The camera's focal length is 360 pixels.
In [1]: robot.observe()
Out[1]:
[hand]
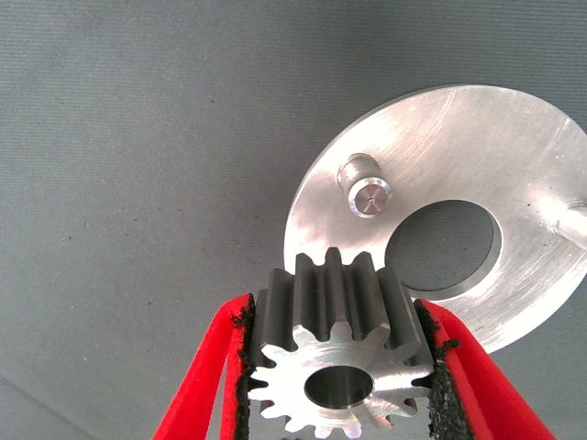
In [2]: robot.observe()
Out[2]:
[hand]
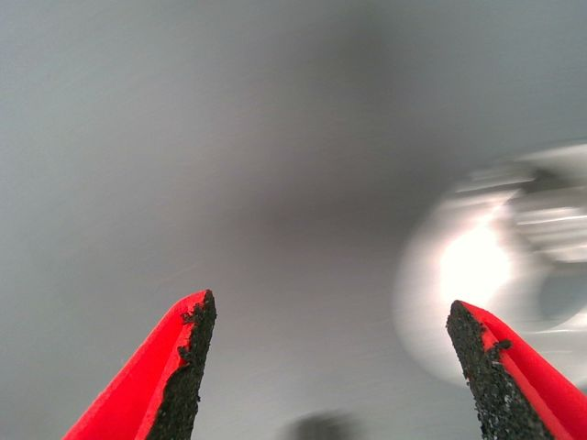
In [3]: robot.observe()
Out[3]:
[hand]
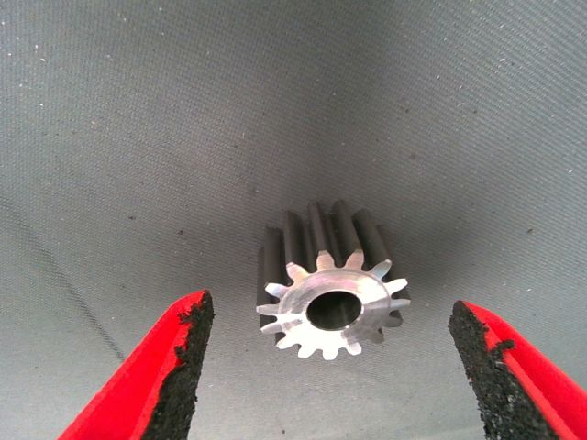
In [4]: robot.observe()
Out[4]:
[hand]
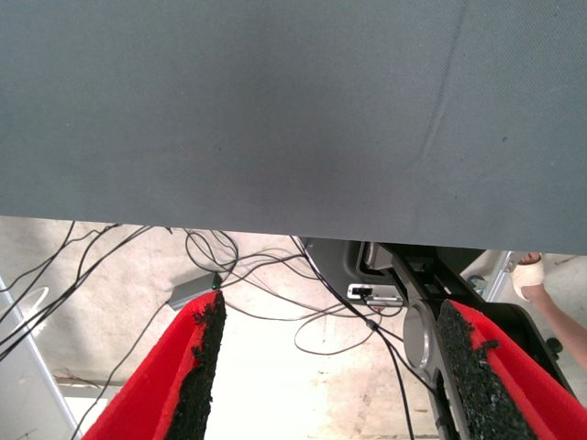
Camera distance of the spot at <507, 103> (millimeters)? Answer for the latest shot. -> The depth is 206 millimeters.
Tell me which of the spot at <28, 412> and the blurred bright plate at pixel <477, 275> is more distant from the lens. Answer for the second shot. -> I'd go with the spot at <28, 412>.
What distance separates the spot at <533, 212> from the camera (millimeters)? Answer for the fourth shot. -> Depth: 248 millimeters.
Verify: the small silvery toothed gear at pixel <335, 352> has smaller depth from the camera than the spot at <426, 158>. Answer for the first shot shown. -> Yes
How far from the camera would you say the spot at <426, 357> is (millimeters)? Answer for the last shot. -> Looks like 544 millimeters.
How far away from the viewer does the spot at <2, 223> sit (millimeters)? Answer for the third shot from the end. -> Looks like 158 millimeters.
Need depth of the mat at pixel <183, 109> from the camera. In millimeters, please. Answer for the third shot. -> Looks like 87 millimeters.
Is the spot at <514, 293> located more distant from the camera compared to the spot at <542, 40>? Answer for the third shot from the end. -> Yes
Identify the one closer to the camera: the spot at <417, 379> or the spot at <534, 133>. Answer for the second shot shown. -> The spot at <534, 133> is the nearer one.
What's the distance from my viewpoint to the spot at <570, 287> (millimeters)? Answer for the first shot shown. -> The depth is 164 millimeters.
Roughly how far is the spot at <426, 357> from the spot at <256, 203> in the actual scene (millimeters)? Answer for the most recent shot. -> My estimate is 435 millimeters.
